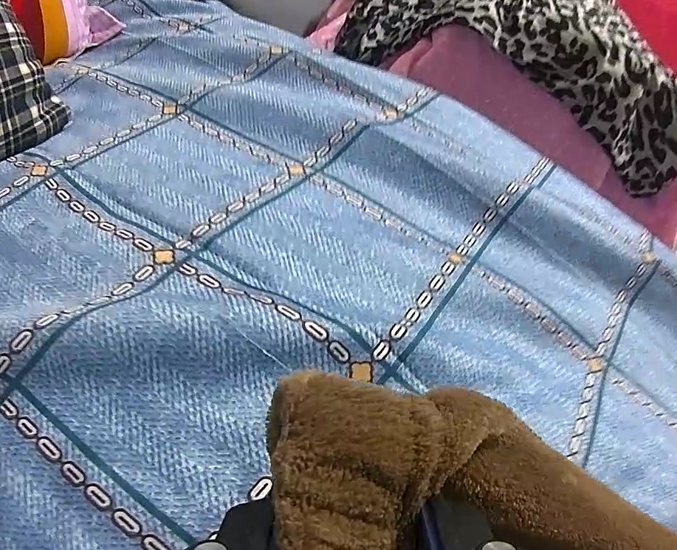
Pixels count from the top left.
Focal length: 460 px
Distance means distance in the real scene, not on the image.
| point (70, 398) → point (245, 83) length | 315mm |
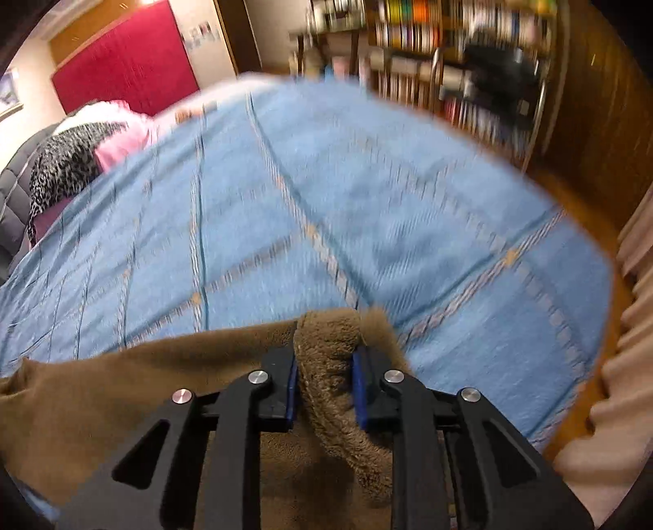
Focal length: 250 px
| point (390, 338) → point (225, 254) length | 191mm |
